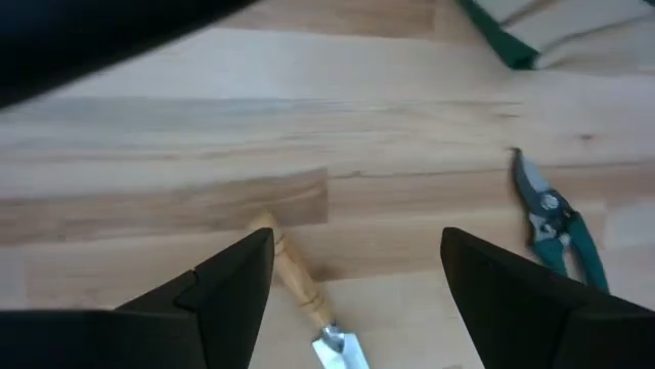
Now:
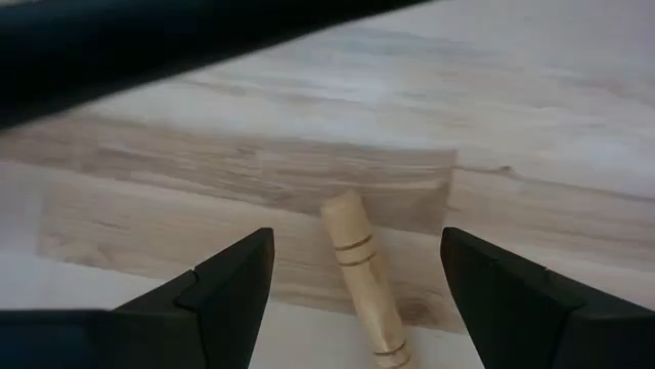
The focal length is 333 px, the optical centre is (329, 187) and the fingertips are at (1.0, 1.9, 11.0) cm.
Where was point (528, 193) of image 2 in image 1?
[376, 184]
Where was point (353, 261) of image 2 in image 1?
[279, 251]
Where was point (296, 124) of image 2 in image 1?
[215, 172]
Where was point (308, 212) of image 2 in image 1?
[239, 229]
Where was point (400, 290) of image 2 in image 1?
[308, 262]
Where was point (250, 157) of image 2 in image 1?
[187, 201]
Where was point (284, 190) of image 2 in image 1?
[217, 218]
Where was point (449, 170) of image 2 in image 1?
[324, 181]
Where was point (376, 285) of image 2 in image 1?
[293, 263]
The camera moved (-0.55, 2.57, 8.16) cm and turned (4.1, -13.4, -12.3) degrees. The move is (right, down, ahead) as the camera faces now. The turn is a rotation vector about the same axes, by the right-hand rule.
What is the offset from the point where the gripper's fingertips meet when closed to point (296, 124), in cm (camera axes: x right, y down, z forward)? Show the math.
In image 1: (215, 172)
Lens distortion: small
Corrected for the turn = (215, 172) rotated by (-4.1, 13.4, 12.3) degrees = (300, 181)
Shift in y = 181 − 124 = 57 px
Pixels from centre = 181 − 187 = -6 px
Depth = (focal length × move down − pixels from centre × move ahead) / shift = (333 × 2.57 − (-6) × 8.16) / 57 = (855.81 − (-48.96)) / 57 = 904.77 / 57 = 15.9 cm
Right of the camera = (x − centre x) × depth / focal length = (296 − 329) × 15.9 / 333 = -1.6 cm
Down from the camera = (y − centre y) × depth / focal length = (124 − 187) × 15.9 / 333 = -3.0 cm
From the fingertips = (right, down, depth) − fingertips = (-1.6, -3.0, 15.9) − (1.0, 1.9, 11.0) = (-2.6, -4.9, 4.9) cm
Between the fingers? no
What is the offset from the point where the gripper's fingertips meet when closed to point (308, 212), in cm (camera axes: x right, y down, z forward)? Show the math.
In image 1: (239, 229)
Lens distortion: small
Corrected for the turn = (239, 229) rotated by (-4.1, 13.4, 12.3) degrees = (309, 240)
Shift in y = 240 − 212 = 28 px
Pixels from centre = 240 − 187 = 53 px
Depth = (focal length × move down − pixels from centre × move ahead) / shift = (333 × 2.57 − 53 × 8.16) / 28 = (855.81 − 432.48) / 28 = 423.33 / 28 = 15.1 cm
Right of the camera = (x − centre x) × depth / focal length = (308 − 329) × 15.1 / 333 = -1.0 cm
Down from the camera = (y − centre y) × depth / focal length = (212 − 187) × 15.1 / 333 = 1.1 cm
From the fingertips = (right, down, depth) − fingertips = (-1.0, 1.1, 15.1) − (1.0, 1.9, 11.0) = (-2.0, -0.8, 4.1) cm
Between the fingers? no
